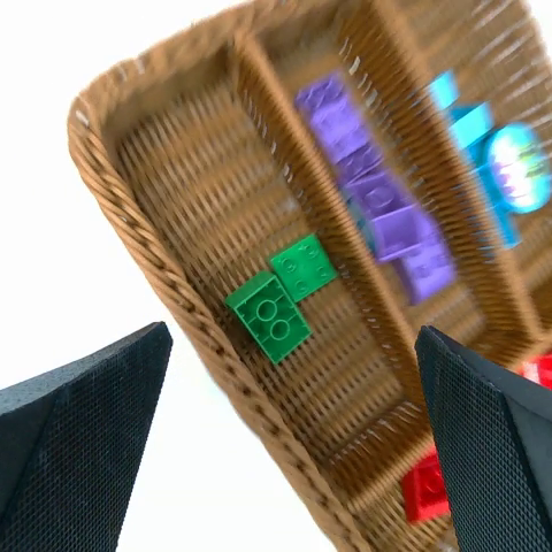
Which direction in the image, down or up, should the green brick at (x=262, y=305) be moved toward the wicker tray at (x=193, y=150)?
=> up
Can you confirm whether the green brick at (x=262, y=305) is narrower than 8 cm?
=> Yes.
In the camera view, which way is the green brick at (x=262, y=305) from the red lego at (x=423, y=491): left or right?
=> left
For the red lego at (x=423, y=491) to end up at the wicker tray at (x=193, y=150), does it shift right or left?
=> left
